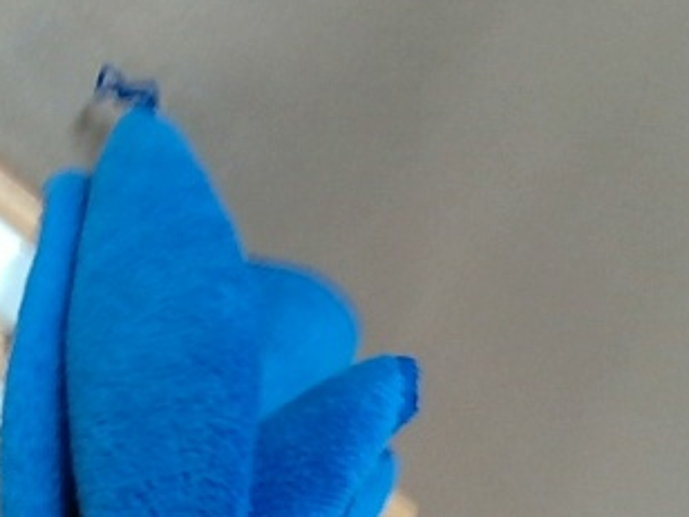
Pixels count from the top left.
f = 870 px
Q1. Tell me how far into the scene the point at (484, 410) sits, measured from the camera. Report lengths in millimeters. Number only.
A1. 452

Q2. Tell me how far into the scene the point at (146, 417) sits, measured from the camera. Report lengths in millimeters. Number only.
A2. 154

Q3. Tell me how far into the scene the point at (631, 193) sits, measured from the camera. Report lengths in millimeters. Number only.
A3. 516

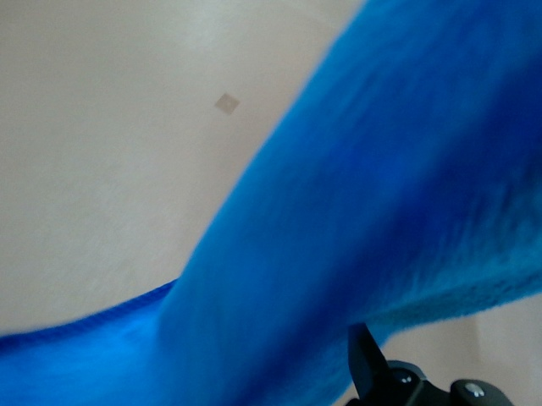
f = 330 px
Q4. Tell me how far into the scene the point at (267, 318) sits, measured from the camera. Report lengths in millimeters. Number only.
A4. 167

Q5. Tell me how far into the scene the point at (313, 137) sits, measured from the camera. Report lengths in millimeters. Number only.
A5. 173

Q6. Tell me how far into the scene the point at (123, 227) sits, measured from the camera. Report lengths in millimeters. Number only.
A6. 326

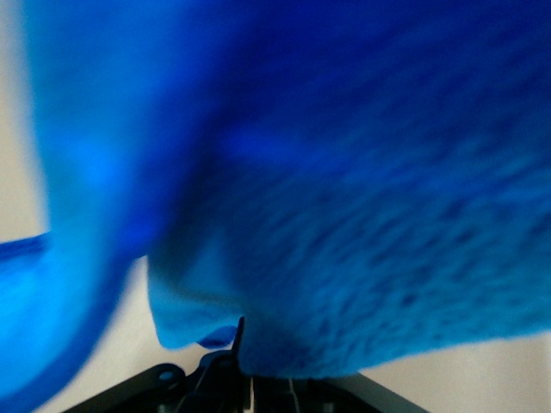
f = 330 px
Q7. Tell me how far into the scene the point at (317, 224) sits, measured from the camera. Report lengths in millimeters. Number only.
A7. 89

Q8. Tell me how far into the scene the point at (301, 311) sits, measured from the camera. Report lengths in millimeters. Number only.
A8. 98

Q9. Tell me how far into the scene the point at (373, 253) sits, measured from the camera. Report lengths in millimeters. Number only.
A9. 86

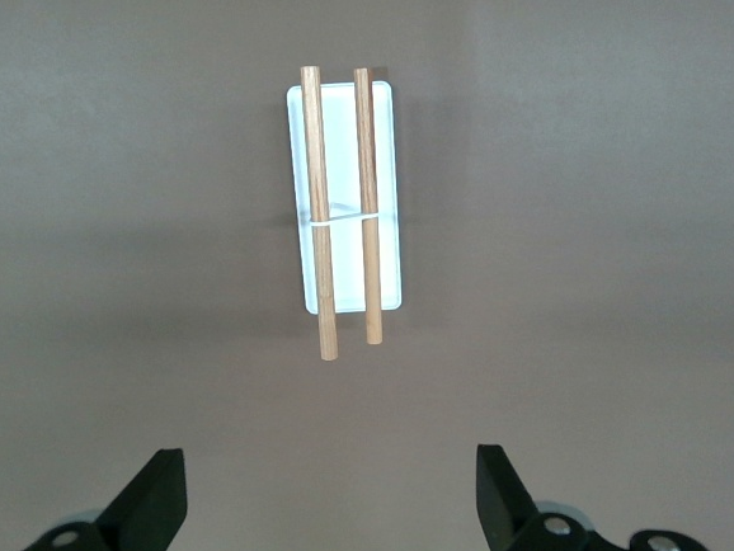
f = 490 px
Q10. Tell me how far into the scene the point at (245, 152) sits, measured from the camera. Report lengths in millimeters. Number only.
A10. 509

Q11. Tell me how far into the scene the point at (697, 179) sits, measured from the camera. Report lengths in millimeters. Number only.
A11. 525

Q12. Tell me how far into the scene the point at (31, 356) sits, measured from the camera. Report lengths in millimeters. Number only.
A12. 558

